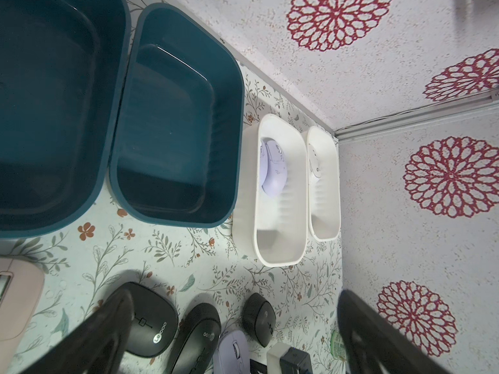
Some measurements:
Check whether the black mice located at (195, 345) sits less than 5 inches away from the jaw tips. No
is the black mouse located at (154, 322) more right than the gripper fingers No
